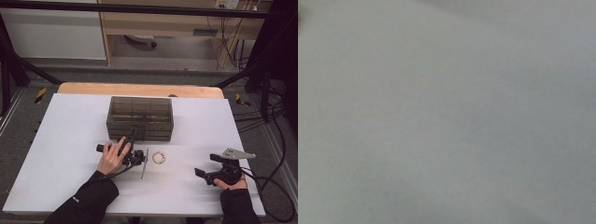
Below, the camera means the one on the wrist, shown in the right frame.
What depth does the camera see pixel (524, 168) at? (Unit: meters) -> Approximately 0.144 meters
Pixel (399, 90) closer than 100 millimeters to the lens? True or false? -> False
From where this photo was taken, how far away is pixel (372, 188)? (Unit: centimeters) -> Approximately 14.2 centimeters
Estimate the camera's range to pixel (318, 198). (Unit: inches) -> Approximately 5.6 inches
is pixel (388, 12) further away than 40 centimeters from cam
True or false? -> False
